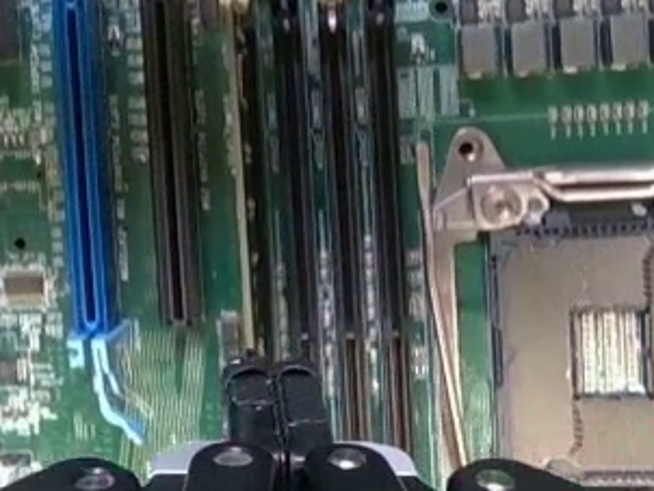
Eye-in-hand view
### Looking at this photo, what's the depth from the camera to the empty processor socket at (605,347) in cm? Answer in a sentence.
The distance between the camera and the empty processor socket at (605,347) comes out to 20.3 centimetres.

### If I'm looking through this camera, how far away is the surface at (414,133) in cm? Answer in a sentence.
The range from the camera to the surface at (414,133) is 19.7 centimetres.

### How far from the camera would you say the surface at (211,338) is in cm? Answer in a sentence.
From the look of it, the surface at (211,338) is 20.4 centimetres from the camera.

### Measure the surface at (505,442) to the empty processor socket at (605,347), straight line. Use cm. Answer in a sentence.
The segment joining the surface at (505,442) and the empty processor socket at (605,347) has a length of 3.1 centimetres.

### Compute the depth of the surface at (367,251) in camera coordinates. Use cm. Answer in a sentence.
The surface at (367,251) sits 19.8 centimetres from the camera.

